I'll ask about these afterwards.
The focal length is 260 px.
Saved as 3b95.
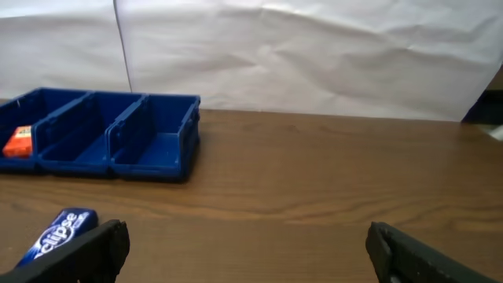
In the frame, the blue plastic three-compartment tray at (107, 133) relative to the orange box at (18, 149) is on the right.
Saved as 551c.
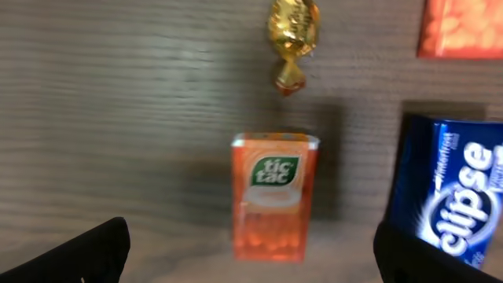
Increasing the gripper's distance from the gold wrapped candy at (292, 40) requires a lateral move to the left.
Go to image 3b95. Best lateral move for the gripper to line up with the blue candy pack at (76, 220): left.
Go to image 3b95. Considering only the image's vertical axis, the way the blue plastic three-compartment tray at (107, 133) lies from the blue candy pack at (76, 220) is up.
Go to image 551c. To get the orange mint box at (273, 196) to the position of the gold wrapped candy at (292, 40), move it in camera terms 0.7 centimetres to the right, 6.5 centimetres up and 0.8 centimetres back.
